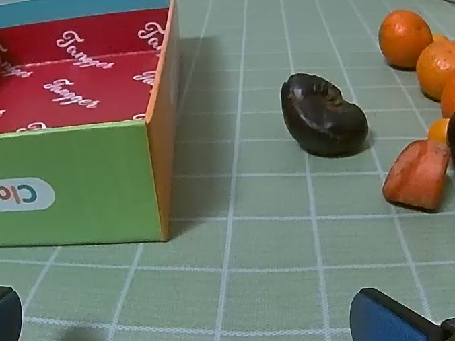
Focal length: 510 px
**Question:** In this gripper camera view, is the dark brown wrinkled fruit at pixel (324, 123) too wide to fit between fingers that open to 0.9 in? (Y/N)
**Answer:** Y

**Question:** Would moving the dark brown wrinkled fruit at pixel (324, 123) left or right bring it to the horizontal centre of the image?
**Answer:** left

